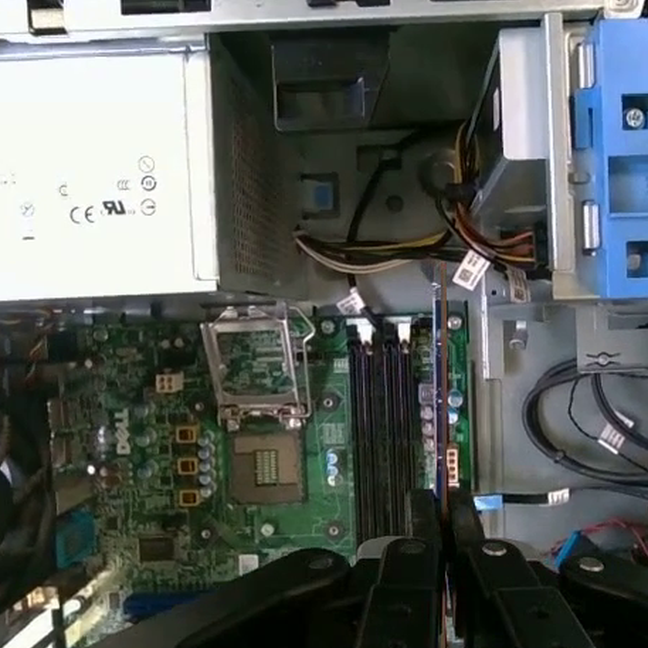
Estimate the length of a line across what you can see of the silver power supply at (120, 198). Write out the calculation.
Actual size ~ 8.0 cm
Edge pixels: (116, 41), (124, 295)
Size in pixels = sqrt((124 - 116)**2 + (295 - 41)**2) = 254 px
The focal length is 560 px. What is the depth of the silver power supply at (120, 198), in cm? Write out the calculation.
Depth = focal length * actual size / size in pixels = 560 * 8.0 / 254 = 17.6 cm
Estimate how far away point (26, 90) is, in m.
0.18
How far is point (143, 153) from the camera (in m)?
0.18
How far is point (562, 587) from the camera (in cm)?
10.4
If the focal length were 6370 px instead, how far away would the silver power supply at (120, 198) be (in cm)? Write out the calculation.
Depth = focal length * actual size / size in pixels = 6370 * 8.0 / 254 = 200.6 cm
